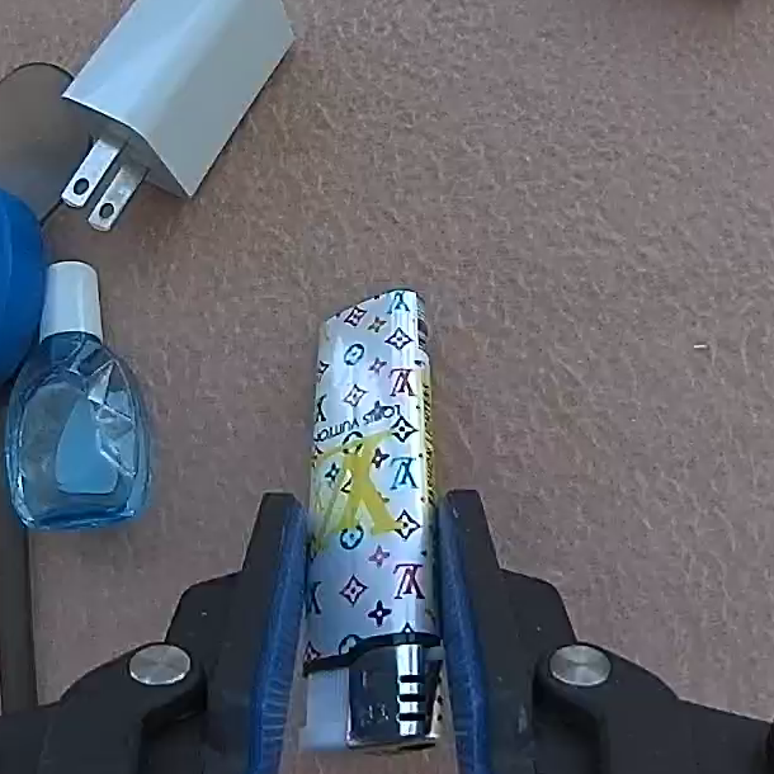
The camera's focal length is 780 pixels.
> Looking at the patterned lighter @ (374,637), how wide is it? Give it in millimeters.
18
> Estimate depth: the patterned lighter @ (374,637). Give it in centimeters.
10.1
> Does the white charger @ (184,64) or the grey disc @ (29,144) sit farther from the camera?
grey disc
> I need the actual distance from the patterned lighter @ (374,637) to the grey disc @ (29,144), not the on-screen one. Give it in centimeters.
14.6
